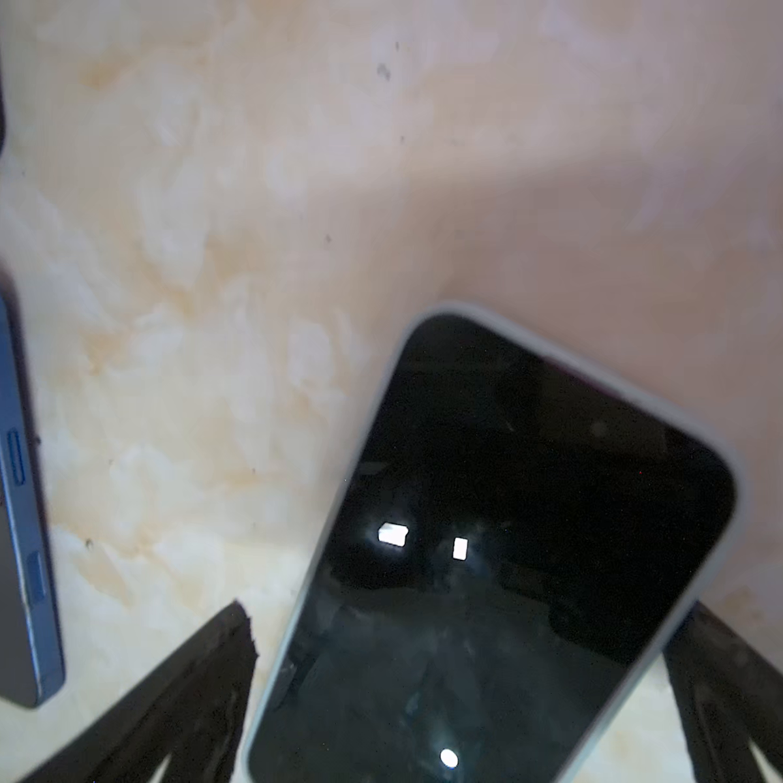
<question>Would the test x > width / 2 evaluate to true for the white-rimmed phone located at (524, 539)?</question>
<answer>yes</answer>
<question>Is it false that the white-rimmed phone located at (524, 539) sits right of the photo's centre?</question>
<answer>no</answer>
